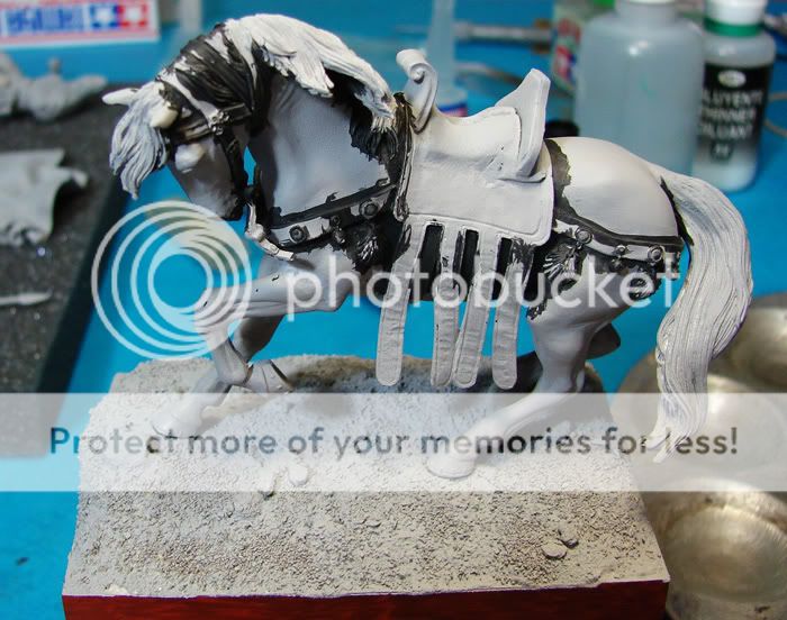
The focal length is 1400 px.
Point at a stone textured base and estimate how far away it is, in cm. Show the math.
Pixel: (355, 543)
Edge pixels: (81, 529), (661, 561)
Size in the image = sqrt((661 - 81)^2 + (561 - 529)^2) = 581 px
Actual size ≈ 11.6 cm
Depth = focal length * actual size / size in the image = 1400 * 11.6 / 581 = 28.0 cm
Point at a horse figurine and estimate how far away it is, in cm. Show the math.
Pixel: (428, 221)
Edge pixels: (105, 100), (739, 325)
Size in the image = sqrt((739 - 105)^2 + (325 - 100)^2) = 673 px
Actual size ≈ 12.6 cm
Depth = focal length * actual size / size in the image = 1400 * 12.6 / 673 = 26.2 cm
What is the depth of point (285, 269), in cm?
26.9
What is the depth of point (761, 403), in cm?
34.3
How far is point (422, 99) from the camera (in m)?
0.256
